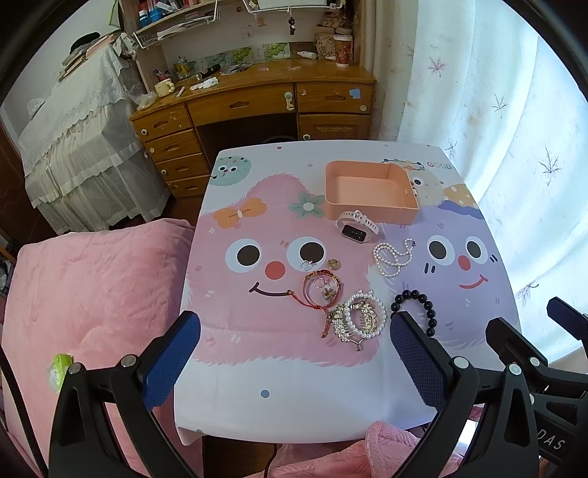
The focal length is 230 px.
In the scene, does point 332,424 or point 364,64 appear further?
point 364,64

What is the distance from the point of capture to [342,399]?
26.8 cm

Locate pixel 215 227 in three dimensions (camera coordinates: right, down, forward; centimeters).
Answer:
(-15.7, -4.4, 43.8)

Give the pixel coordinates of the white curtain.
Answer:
(496, 147)

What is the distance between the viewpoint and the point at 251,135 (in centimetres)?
130.0

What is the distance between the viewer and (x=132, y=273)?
0.55 metres

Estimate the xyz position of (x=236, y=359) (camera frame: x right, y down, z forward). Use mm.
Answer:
(-86, 168, 309)

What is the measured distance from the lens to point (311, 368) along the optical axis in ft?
0.97

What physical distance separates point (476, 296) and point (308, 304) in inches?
12.66

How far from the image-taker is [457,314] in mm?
307

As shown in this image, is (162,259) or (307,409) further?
(162,259)

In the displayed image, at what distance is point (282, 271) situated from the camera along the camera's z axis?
379 millimetres

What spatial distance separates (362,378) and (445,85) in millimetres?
750

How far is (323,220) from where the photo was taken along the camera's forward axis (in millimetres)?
426

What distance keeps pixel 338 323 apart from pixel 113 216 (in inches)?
66.10

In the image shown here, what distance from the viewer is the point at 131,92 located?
0.77m

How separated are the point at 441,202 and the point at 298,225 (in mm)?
338

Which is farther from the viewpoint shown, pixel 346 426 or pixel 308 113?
pixel 308 113
